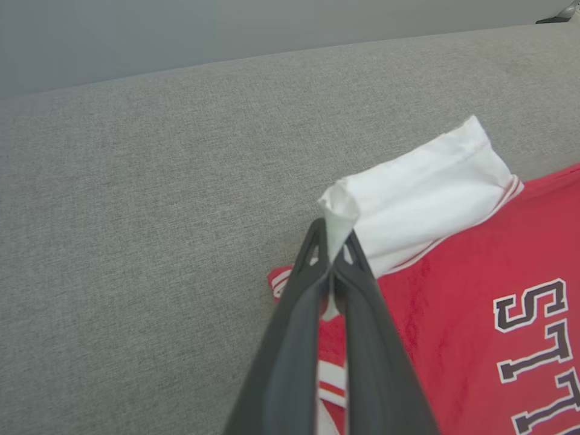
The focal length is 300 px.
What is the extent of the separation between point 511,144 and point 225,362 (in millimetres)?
288

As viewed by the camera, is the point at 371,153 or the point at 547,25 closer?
the point at 371,153

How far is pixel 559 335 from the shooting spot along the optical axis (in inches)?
7.39

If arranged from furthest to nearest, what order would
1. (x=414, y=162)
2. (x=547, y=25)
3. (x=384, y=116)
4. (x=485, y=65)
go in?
1. (x=547, y=25)
2. (x=485, y=65)
3. (x=384, y=116)
4. (x=414, y=162)

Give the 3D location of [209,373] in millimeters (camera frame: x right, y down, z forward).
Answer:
(-45, 88, 172)

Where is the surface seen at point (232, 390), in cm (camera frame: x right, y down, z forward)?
(-3.1, 9.7, 16.9)

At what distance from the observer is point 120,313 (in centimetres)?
18.0

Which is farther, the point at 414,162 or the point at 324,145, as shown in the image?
the point at 324,145

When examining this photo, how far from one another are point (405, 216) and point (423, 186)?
18mm

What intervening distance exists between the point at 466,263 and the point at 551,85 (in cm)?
25.6

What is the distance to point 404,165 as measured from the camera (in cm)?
12.8

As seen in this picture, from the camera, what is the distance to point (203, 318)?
181 millimetres

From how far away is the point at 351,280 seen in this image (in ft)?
0.249

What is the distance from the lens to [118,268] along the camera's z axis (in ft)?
0.620

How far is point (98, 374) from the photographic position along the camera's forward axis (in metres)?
0.169

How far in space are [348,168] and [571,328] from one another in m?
0.200

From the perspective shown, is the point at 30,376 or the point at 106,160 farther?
the point at 106,160

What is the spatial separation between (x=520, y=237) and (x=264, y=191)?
0.648 feet

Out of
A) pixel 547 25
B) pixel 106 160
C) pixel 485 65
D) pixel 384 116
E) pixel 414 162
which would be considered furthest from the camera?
pixel 547 25

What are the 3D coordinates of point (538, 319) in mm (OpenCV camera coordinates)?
(174, 73, 189)

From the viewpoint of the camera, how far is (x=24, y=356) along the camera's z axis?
0.561 ft

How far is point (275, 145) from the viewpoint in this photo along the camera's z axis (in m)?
0.229

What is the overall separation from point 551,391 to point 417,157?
190 mm
